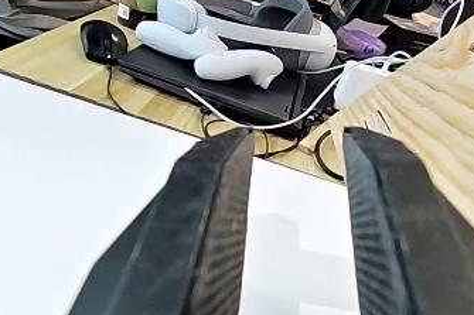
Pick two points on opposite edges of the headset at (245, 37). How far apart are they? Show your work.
True size ~ 32.3 cm
Opposite edges: (138, 28), (335, 46)
Size in the image = sqrt((335 - 138)**2 + (46 - 28)**2) = 198 px
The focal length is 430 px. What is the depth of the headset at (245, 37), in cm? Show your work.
Distance = focal length * true size / size in the image = 430 * 32.3 / 198 = 70.1 cm
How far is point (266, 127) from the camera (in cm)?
58.9
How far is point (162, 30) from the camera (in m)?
0.646
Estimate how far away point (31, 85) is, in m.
0.505
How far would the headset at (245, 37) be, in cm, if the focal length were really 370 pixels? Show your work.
Distance = focal length * true size / size in the image = 370 * 32.3 / 198 = 60.4 cm
